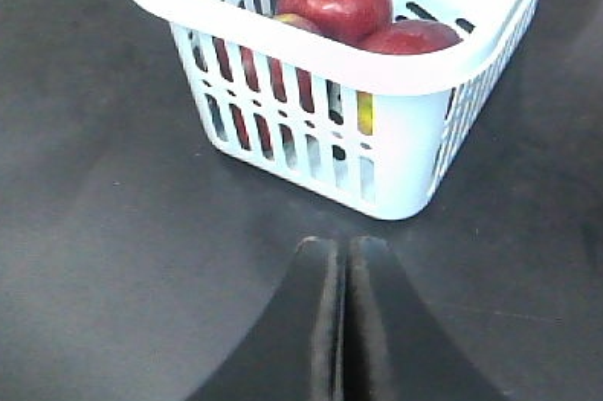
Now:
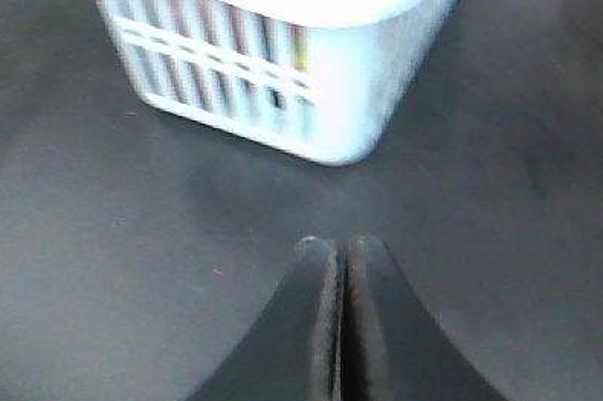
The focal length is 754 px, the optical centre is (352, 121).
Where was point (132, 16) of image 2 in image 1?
[205, 68]
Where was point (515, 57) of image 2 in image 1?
[571, 119]
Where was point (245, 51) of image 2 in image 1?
[310, 109]
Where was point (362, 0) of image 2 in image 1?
[432, 78]
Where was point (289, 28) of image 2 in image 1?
[354, 93]
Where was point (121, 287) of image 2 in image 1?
[180, 328]
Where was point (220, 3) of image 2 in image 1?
[290, 66]
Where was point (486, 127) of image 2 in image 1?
[540, 190]
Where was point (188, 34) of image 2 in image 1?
[257, 89]
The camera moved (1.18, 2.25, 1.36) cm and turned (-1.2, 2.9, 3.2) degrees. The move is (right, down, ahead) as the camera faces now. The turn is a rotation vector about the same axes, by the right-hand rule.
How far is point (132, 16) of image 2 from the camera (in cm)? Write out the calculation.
Same point in image 1: (205, 68)
Lens distortion: small
Corrected for the turn = (205, 68) rotated by (1.2, -2.9, -3.2) degrees = (161, 61)
Disparity in y = 61 - 16 = 45 px
Pixels from centre = 61 - 121 = -60 px
Depth = (focal length * move down - pixels from centre * move ahead) / disparity = (754 * 2.25 - (-60) * 1.36) / 45 = (1696.5 - (-81.6)) / 45 = 1778.1 / 45 = 39.5 cm
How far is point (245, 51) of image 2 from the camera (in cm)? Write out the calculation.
Same point in image 1: (310, 109)
Lens distortion: small
Corrected for the turn = (310, 109) rotated by (1.2, -2.9, -3.2) degrees = (271, 97)
Disparity in y = 97 - 51 = 46 px
Pixels from centre = 97 - 121 = -24 px
Depth = (focal length * move down - pixels from centre * move ahead) / disparity = (754 * 2.25 - (-24) * 1.36) / 46 = (1696.5 - (-32.64)) / 46 = 1729.14 / 46 = 37.6 cm
